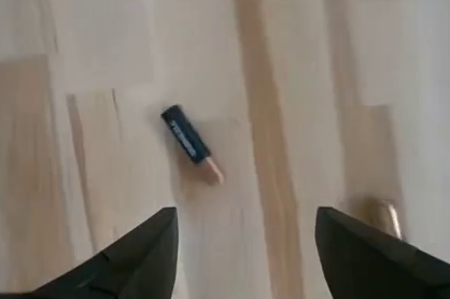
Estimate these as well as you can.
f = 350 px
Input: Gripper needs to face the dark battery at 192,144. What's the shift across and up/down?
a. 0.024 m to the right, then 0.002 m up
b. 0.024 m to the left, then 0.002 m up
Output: b
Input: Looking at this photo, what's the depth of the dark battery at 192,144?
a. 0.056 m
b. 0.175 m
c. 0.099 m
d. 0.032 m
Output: b
